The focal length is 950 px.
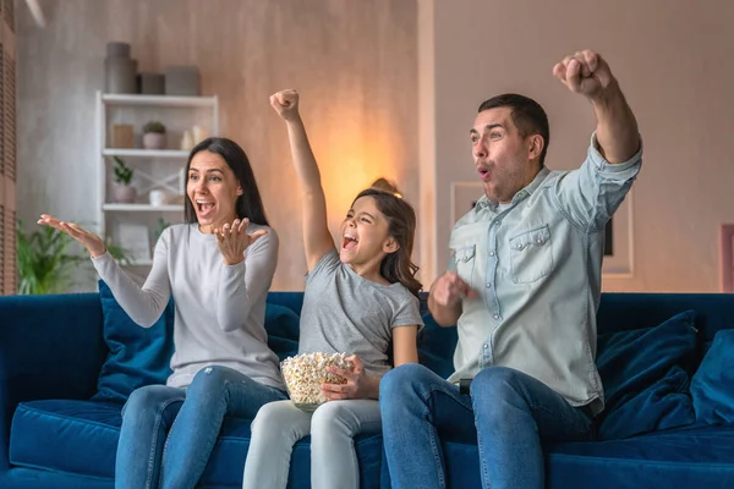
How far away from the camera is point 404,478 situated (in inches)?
74.8

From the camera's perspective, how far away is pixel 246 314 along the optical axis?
2.36m

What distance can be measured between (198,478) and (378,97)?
14.6ft

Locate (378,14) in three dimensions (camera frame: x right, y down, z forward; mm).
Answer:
(78, -1544, 6336)

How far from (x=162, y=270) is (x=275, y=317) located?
1.27 feet

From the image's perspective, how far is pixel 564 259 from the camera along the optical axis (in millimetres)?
2146

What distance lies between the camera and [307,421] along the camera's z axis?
216cm

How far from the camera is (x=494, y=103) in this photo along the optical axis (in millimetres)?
2291

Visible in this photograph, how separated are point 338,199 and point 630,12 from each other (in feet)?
7.04

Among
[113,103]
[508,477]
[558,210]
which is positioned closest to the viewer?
[508,477]

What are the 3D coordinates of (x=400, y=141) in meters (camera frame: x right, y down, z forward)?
(0.22, -0.69, 6.29)

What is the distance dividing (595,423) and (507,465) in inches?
19.2

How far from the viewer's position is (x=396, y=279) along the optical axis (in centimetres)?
250

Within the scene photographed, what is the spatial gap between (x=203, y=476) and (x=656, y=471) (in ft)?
3.24

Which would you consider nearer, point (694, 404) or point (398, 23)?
point (694, 404)

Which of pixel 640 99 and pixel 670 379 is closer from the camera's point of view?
pixel 670 379

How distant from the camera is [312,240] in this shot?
2.51m

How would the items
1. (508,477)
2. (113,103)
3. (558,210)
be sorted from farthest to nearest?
(113,103)
(558,210)
(508,477)

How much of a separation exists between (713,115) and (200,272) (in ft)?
14.1

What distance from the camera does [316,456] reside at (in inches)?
79.0

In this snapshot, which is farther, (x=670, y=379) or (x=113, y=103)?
(x=113, y=103)

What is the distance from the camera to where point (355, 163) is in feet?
20.5

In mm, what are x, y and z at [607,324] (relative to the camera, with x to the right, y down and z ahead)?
(675, 225, 2656)
